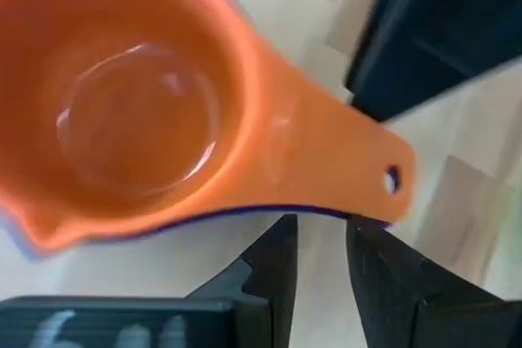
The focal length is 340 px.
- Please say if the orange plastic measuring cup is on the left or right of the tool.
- Left.
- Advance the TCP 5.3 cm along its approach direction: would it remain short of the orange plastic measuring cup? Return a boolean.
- False
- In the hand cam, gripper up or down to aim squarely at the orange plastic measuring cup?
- Up.
